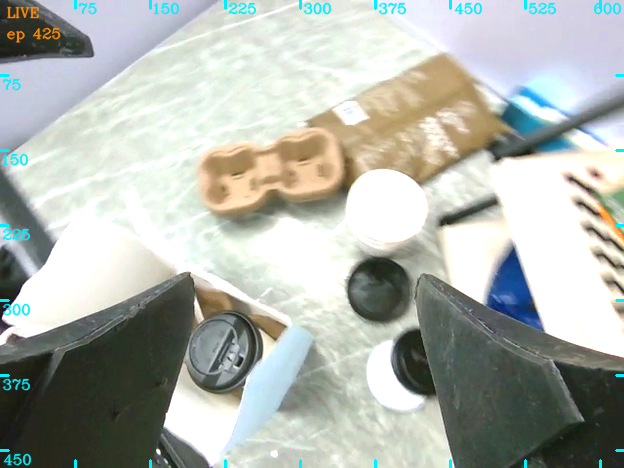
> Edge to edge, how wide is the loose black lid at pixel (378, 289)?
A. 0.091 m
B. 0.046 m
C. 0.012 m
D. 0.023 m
A. 0.091 m
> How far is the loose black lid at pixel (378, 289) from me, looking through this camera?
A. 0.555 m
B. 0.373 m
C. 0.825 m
A. 0.555 m
